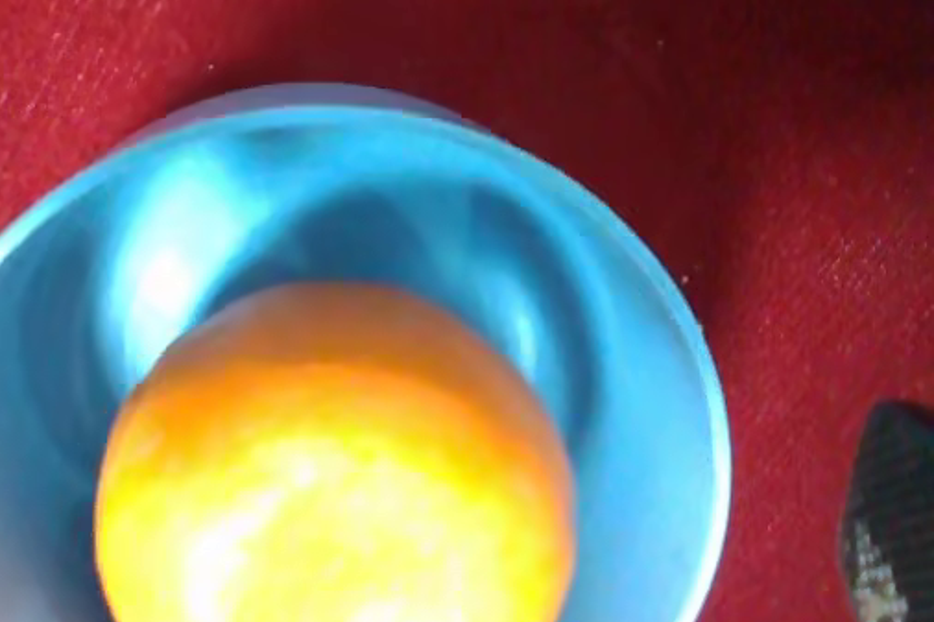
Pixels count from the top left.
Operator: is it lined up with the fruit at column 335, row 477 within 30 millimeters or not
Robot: yes
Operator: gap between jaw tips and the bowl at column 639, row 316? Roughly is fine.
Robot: Approximately 68 millimeters.
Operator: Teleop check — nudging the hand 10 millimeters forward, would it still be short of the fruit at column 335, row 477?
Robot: yes
